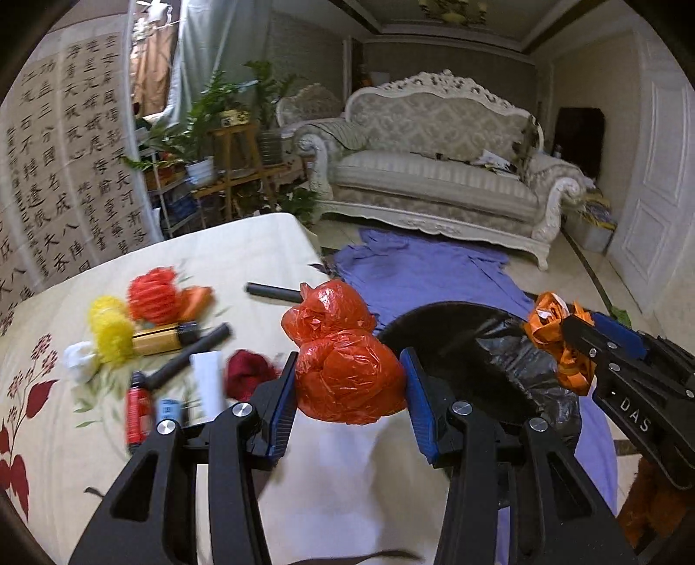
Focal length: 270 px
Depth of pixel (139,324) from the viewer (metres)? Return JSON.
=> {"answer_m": 0.202}
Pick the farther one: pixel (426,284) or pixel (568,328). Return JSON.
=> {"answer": "pixel (426,284)"}
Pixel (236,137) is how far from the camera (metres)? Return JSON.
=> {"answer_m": 1.138}
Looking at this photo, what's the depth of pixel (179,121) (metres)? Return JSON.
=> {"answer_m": 0.972}
